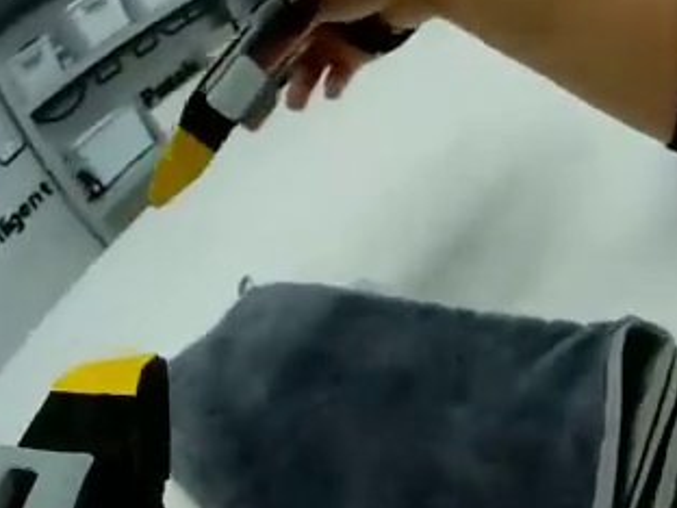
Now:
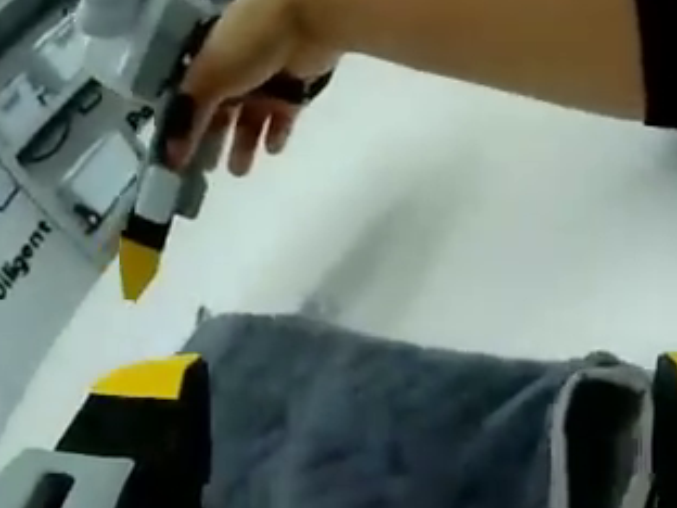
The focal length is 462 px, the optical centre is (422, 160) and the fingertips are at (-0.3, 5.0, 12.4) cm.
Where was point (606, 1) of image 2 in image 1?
[665, 39]
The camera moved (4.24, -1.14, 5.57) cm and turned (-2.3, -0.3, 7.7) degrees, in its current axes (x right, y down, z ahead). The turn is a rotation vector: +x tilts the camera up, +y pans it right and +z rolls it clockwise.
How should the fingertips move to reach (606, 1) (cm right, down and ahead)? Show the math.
Match in image 1: (665, 39)
Lens distortion: too large to triangulate
Depth ~ 16.9 cm
Right of the camera ~ 7.5 cm
Down from the camera ~ -6.5 cm
Offset = (right, down, depth) - fingertips = (7.5, -6.5, 16.9) - (-0.3, 5.0, 12.4) = (7.8, -11.5, 4.5) cm
Between the fingers? no
